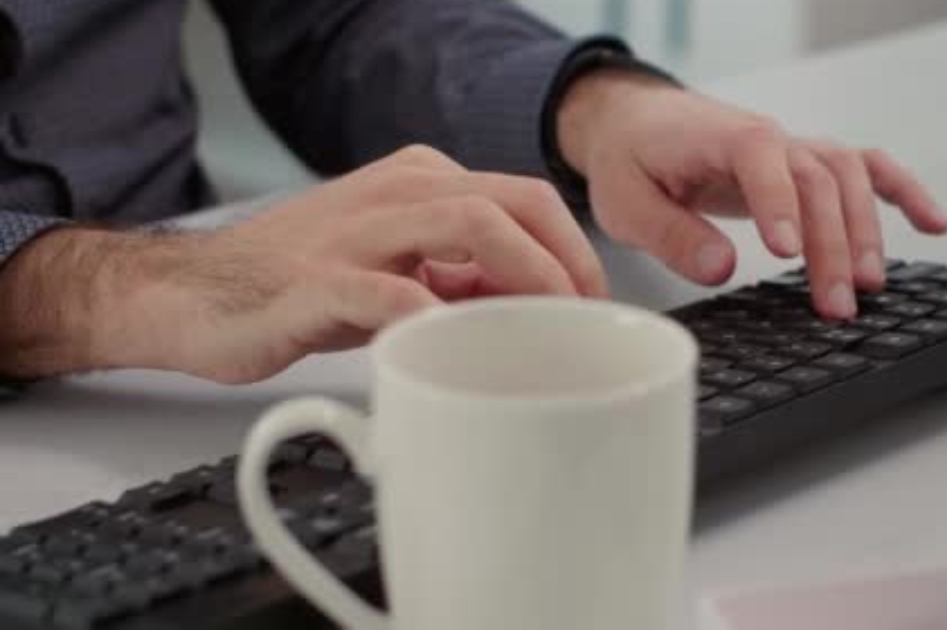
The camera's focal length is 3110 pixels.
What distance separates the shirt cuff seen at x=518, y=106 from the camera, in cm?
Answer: Roughly 157.9 cm.
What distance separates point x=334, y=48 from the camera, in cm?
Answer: Roughly 179.1 cm.
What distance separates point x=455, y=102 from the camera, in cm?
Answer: Roughly 164.2 cm.
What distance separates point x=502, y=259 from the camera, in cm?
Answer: Roughly 119.4 cm.
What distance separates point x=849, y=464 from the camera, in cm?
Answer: Roughly 119.3 cm.
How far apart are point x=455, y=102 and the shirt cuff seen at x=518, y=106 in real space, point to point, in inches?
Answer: Roughly 2.9 in.
